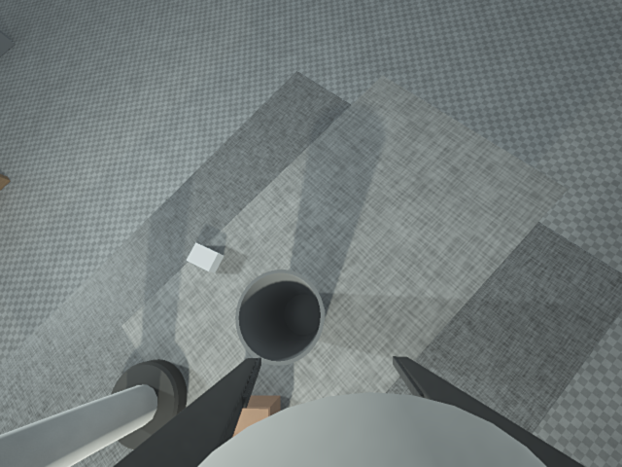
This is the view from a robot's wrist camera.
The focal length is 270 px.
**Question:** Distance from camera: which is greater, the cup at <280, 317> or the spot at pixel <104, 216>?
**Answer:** The spot at pixel <104, 216>.

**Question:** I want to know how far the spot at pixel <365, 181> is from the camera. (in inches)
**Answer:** 14.3 inches.

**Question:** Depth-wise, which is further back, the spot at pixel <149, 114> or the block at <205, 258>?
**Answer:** The spot at pixel <149, 114>.

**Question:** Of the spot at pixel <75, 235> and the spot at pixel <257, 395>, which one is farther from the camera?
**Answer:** The spot at pixel <75, 235>.

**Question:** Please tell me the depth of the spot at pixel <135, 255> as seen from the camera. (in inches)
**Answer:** 15.3 inches.

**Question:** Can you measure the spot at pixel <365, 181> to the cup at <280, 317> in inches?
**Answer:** 8.1 inches.

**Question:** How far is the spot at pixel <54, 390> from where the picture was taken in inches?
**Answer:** 13.8 inches.

